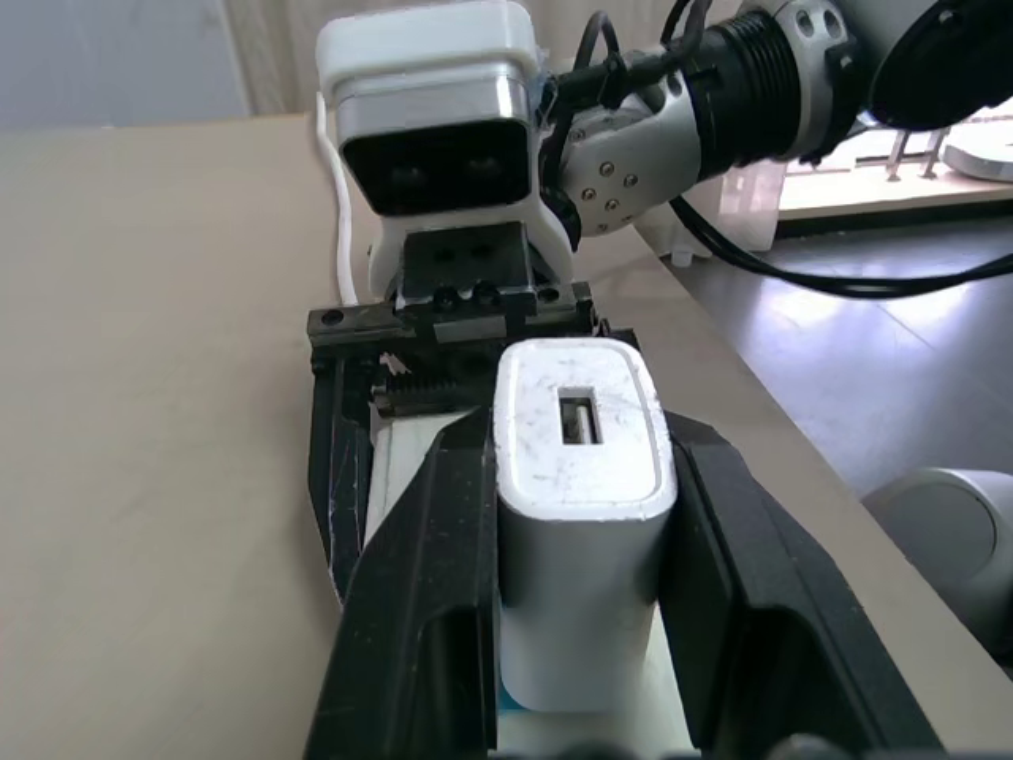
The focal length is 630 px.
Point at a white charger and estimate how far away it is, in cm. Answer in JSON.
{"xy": [581, 521], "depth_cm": 7.4}
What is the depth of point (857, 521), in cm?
18.2
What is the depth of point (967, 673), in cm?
14.6
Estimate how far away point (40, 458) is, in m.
0.220
